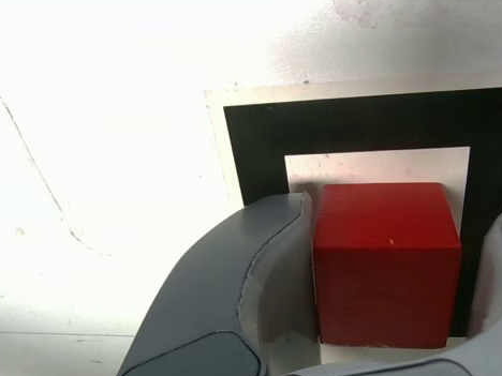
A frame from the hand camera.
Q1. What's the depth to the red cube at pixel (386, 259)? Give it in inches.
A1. 4.5 in

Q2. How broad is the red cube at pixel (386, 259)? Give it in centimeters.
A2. 4.0 cm

